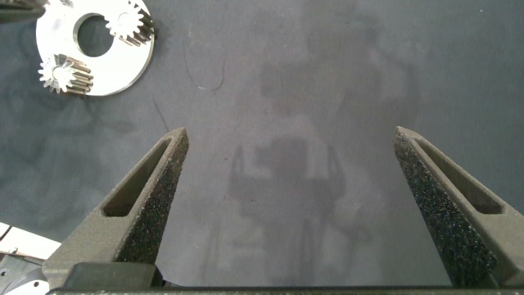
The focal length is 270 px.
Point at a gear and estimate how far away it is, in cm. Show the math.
Position in the image: (64, 72)
Endpoints: (64, 92), (66, 56)
Span in the image = sqrt((66 - 64)^2 + (92 - 56)^2) = 36 px
True span ≈ 3.9 cm
Depth = focal length * true span / span in the image = 270 * 3.9 / 36 = 29.2 cm
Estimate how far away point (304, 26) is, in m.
0.30
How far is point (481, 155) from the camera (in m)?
0.30
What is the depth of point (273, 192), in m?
0.31
